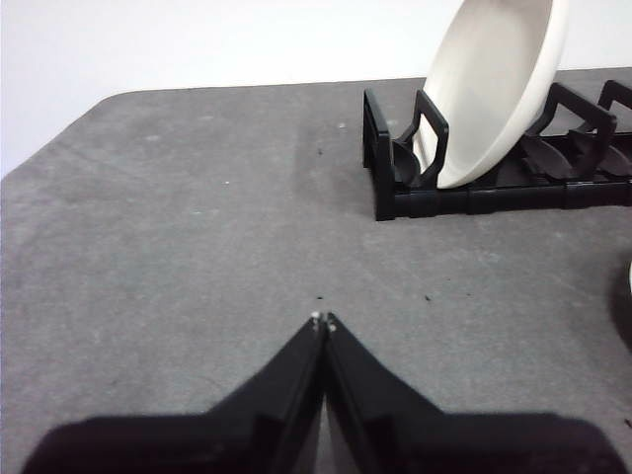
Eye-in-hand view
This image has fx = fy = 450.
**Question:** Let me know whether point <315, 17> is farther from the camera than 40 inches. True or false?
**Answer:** False.

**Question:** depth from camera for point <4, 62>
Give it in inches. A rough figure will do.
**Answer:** Somewhere near 27 inches.

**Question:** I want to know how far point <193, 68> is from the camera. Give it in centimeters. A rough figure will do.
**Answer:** Estimated at 71 centimeters.

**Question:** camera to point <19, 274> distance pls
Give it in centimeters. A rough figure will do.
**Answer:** Point <19, 274> sits about 35 centimeters away.

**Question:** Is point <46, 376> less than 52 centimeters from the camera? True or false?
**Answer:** True.

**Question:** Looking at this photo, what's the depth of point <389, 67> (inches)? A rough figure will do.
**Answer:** Estimated at 29 inches.

